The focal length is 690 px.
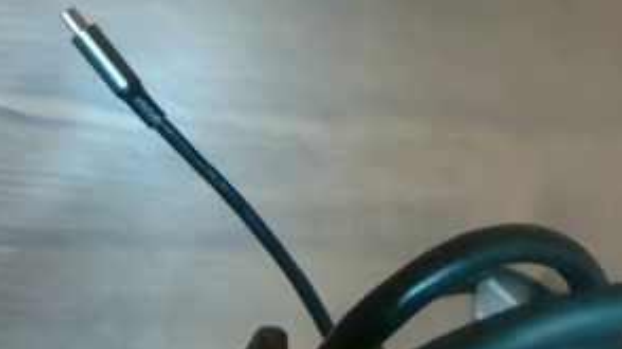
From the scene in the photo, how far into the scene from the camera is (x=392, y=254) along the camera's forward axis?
1.532 ft

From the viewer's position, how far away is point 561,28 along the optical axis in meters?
0.523

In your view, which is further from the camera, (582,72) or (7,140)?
(582,72)

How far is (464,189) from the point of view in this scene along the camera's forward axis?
0.489 metres

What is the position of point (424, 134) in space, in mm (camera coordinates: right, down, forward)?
(79, -28, 476)

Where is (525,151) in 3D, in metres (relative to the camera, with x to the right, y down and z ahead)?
(0.161, -0.018, 0.509)

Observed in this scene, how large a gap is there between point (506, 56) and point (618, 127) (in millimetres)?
122

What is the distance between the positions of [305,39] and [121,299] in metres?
0.194

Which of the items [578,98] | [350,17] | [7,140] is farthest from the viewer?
[578,98]

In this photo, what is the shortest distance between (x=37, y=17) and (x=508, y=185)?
1.100 ft

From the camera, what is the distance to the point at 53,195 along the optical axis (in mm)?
387

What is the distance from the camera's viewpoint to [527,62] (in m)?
0.510

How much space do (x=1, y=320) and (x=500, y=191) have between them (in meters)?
0.334

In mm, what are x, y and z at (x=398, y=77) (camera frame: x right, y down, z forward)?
(61, -67, 468)

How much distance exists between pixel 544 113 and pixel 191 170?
0.273m

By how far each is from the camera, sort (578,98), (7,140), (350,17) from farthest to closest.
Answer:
(578,98), (350,17), (7,140)

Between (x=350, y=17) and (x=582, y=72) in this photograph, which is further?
(x=582, y=72)

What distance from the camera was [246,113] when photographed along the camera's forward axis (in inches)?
16.86

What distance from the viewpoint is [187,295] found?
41.5 centimetres

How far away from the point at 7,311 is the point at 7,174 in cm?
7.4

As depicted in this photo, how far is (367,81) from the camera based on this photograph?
0.459 meters

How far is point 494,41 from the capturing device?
0.499 meters

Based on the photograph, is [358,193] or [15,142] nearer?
[15,142]
